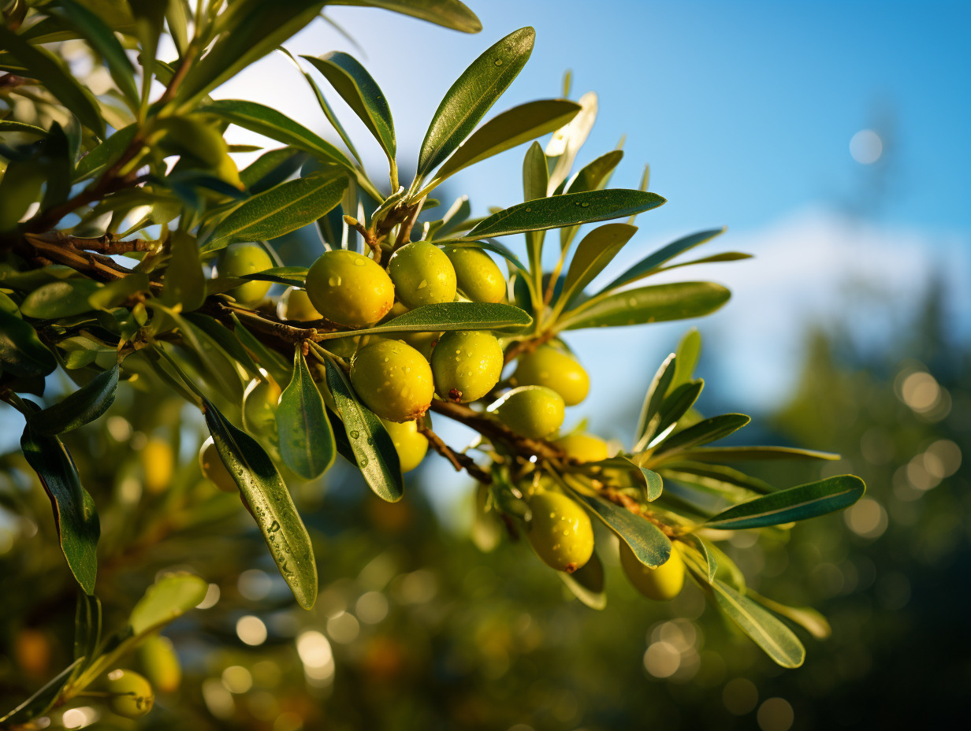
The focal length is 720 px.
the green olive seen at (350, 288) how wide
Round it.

2 cm.

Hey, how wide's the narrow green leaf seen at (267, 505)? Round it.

1 cm.

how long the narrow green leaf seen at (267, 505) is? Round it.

5 cm.

